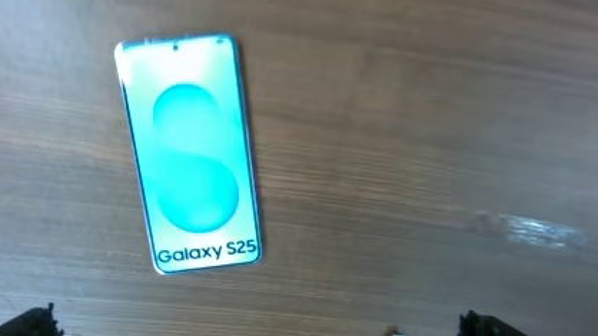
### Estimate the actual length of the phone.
approx. 14.4 cm

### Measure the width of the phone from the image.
approx. 7.0 cm

